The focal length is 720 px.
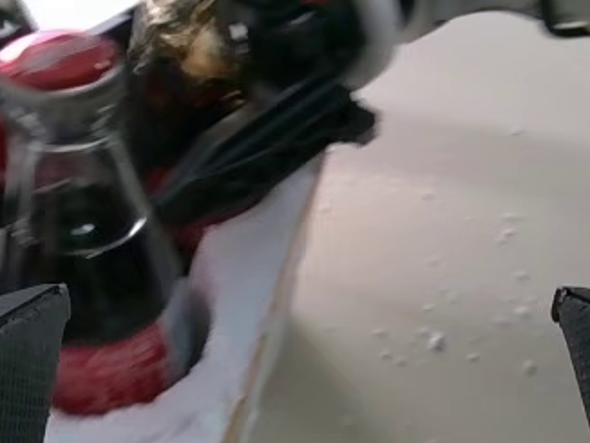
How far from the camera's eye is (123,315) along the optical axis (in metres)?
0.179

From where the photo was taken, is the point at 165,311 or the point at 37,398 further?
the point at 165,311

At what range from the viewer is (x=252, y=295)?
0.698ft

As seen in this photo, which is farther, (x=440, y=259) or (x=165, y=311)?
(x=440, y=259)

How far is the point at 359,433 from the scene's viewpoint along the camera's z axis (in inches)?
11.45

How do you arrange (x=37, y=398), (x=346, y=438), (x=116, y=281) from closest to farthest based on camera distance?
1. (x=37, y=398)
2. (x=116, y=281)
3. (x=346, y=438)

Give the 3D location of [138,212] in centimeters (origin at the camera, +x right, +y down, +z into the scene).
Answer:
(-3.8, -0.2, 17.1)

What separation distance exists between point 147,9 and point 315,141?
6.2 cm

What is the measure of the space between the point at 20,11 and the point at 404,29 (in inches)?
5.30

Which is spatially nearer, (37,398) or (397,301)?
(37,398)

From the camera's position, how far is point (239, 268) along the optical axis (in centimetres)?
21.9

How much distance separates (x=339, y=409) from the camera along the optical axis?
298 millimetres

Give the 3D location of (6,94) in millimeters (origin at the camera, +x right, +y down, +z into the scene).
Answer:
(-58, -26, 142)

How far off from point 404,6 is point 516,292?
16.7 centimetres

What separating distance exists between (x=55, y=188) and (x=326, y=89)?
9.1 centimetres

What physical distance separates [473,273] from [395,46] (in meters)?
0.159

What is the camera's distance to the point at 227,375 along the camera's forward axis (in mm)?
194

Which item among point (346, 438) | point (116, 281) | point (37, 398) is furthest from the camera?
point (346, 438)

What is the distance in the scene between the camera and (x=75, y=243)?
0.163 metres

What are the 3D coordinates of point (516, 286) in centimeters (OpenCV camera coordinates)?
(11.0, 3.3, 36.4)

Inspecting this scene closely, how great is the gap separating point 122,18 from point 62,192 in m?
0.096

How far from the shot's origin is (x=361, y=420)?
0.295 m

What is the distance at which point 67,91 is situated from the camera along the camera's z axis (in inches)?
5.57
